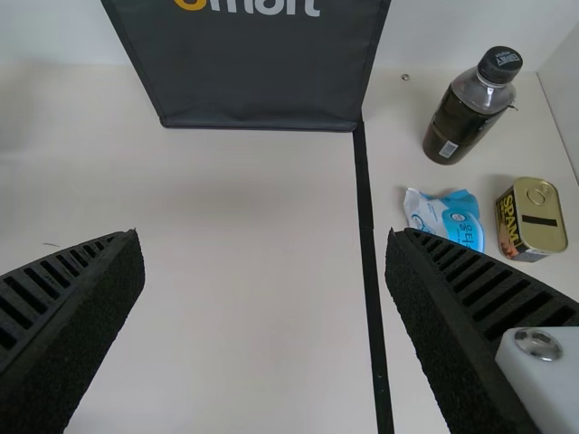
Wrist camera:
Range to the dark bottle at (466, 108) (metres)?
0.414
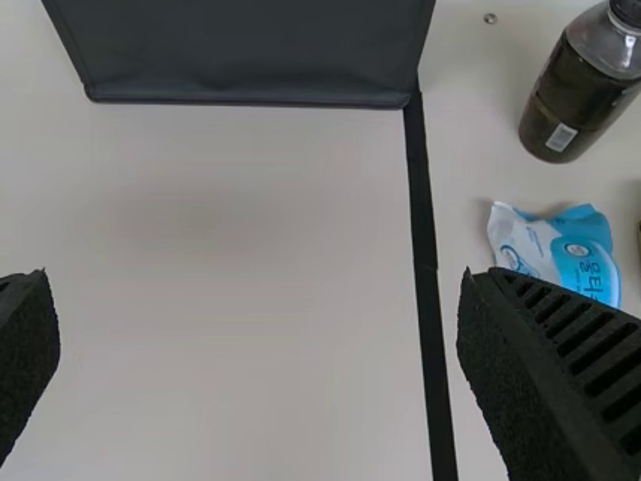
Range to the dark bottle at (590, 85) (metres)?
0.431
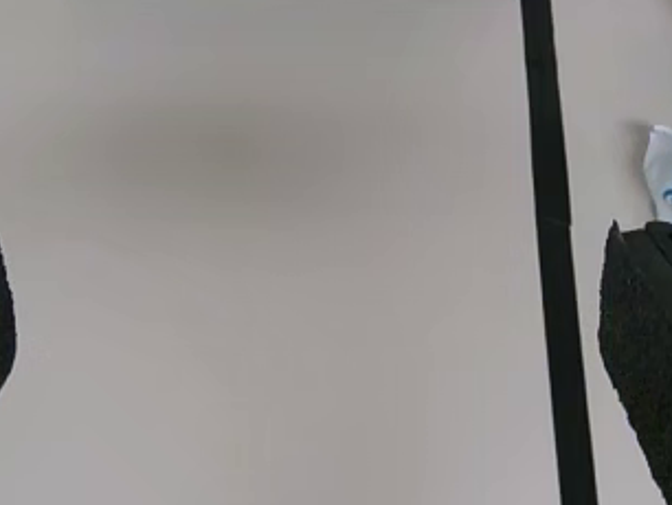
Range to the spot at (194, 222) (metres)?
0.471
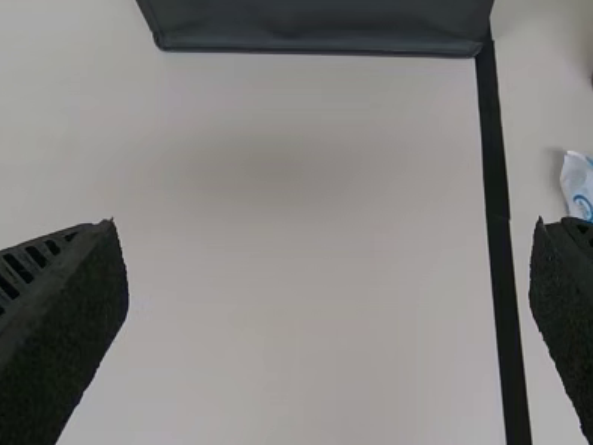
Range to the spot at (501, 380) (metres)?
0.409
